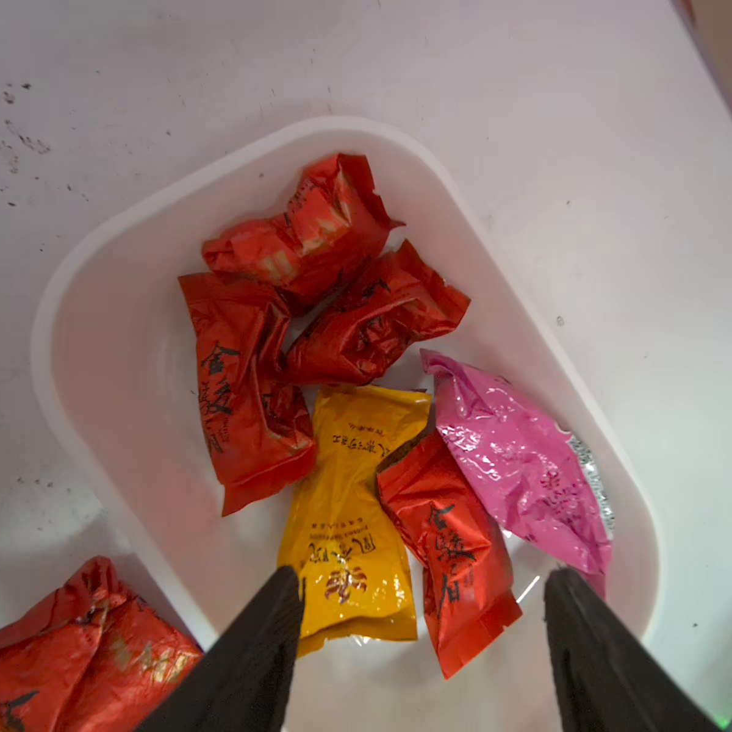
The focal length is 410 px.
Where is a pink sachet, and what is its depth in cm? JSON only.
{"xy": [527, 466], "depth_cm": 18.9}
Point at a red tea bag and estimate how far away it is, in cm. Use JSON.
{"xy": [255, 420], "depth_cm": 17.3}
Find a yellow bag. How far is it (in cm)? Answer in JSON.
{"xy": [344, 552], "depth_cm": 15.8}
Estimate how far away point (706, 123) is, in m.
0.299
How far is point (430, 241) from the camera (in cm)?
20.2
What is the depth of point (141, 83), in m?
0.207
